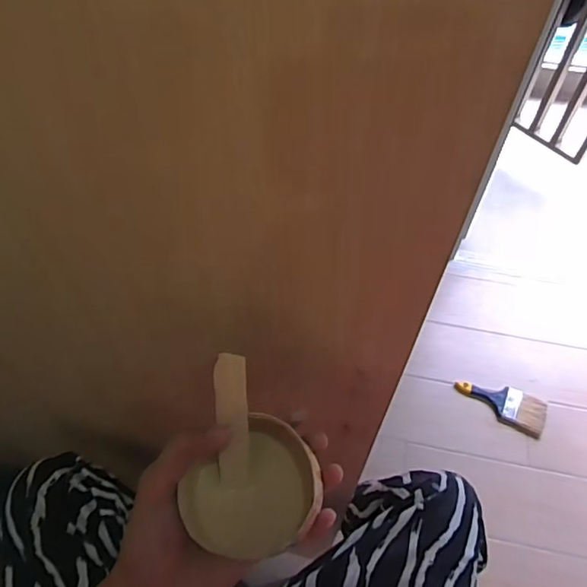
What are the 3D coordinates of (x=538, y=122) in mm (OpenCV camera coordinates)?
(843, -590, 1817)

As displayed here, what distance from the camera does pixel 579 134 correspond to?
1.76 meters

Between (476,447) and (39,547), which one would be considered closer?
(39,547)

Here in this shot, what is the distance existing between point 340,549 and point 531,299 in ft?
4.23

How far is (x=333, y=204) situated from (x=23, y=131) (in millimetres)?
472

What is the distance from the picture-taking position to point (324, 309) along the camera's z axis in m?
0.34

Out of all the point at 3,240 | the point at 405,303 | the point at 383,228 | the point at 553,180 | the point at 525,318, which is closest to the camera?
the point at 383,228

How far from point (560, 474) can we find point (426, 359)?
43.7 centimetres

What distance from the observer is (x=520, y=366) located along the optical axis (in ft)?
4.83

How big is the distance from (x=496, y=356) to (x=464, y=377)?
110 millimetres

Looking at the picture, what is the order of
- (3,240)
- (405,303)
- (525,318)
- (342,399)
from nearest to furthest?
(405,303) → (342,399) → (3,240) → (525,318)

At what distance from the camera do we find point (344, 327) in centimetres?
35.0

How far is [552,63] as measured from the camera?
1714mm

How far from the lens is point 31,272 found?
2.033 ft

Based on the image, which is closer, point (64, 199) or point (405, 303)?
point (405, 303)

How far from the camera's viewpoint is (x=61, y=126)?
615 millimetres

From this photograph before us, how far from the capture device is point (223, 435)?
0.33 m

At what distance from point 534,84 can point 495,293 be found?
0.74 metres

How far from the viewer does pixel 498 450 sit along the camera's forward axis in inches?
55.30

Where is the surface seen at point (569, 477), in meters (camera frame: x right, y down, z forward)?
(0.703, 0.469, 1.344)

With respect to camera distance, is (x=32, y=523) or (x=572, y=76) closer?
(x=32, y=523)

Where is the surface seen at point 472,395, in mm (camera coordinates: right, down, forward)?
(492, 279, 1451)

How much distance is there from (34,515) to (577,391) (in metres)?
1.36
